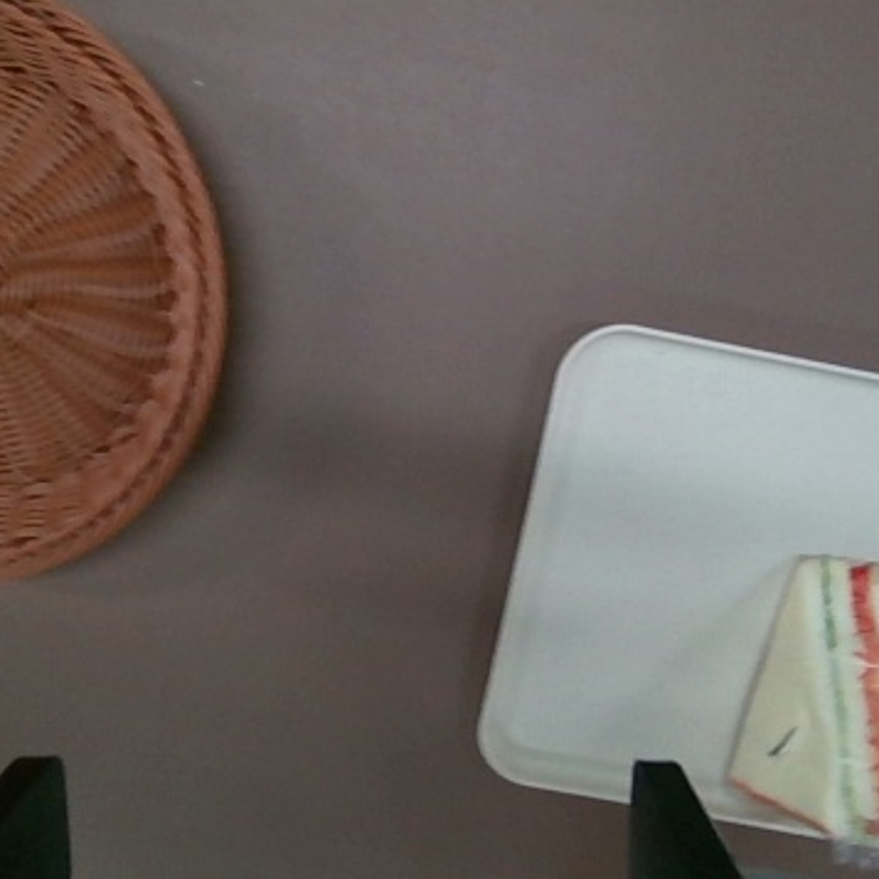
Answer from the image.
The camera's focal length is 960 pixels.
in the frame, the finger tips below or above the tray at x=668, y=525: below
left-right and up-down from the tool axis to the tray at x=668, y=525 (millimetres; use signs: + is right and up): 144, -39
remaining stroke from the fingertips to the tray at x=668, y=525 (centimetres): 34.9
